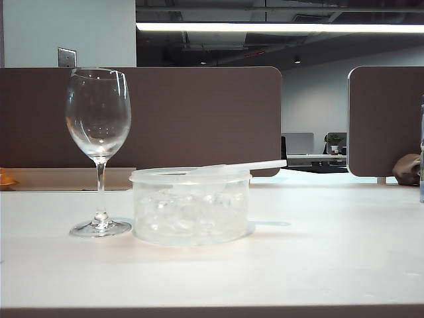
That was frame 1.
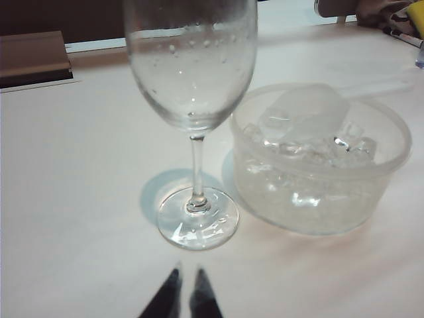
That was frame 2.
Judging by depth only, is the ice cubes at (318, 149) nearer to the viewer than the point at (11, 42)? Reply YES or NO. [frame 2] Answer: YES
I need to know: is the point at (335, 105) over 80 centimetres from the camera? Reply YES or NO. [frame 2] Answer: NO
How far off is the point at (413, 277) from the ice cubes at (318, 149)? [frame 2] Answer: 14.0 centimetres
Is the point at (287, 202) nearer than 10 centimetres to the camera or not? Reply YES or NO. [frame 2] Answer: NO
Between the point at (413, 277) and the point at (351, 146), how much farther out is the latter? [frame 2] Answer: 7.0 centimetres
